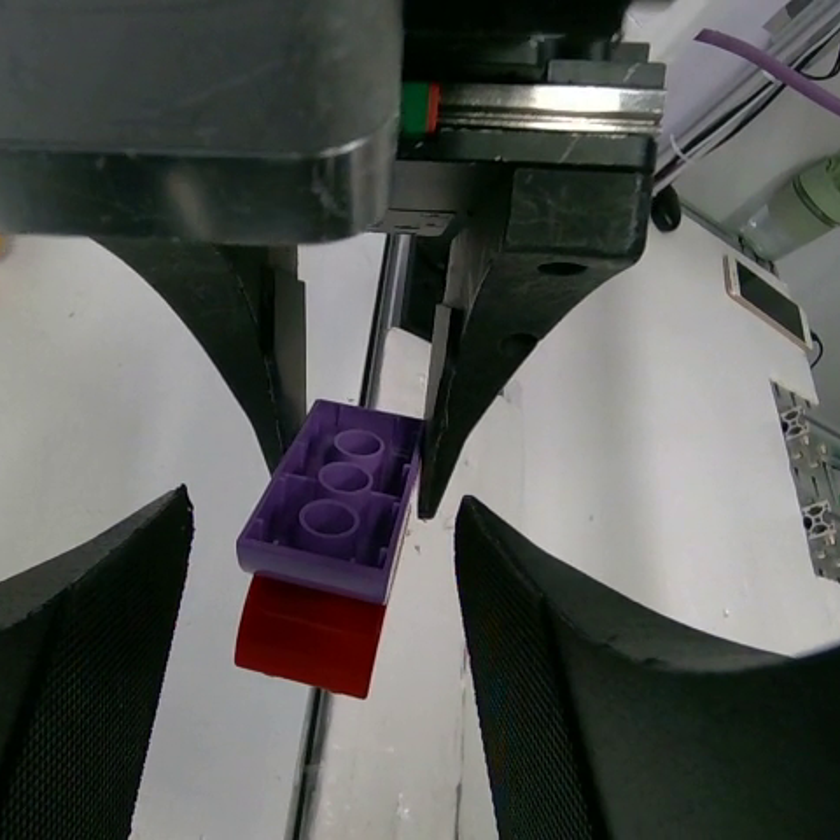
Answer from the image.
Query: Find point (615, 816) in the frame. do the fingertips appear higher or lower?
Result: Higher.
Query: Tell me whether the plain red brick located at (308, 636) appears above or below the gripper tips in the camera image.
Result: Below.
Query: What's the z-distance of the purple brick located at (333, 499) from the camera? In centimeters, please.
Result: 15.3 centimetres.
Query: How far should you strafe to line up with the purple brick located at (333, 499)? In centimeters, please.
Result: 0.3 centimetres right.
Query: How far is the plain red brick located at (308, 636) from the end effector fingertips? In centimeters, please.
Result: 2.8 centimetres.
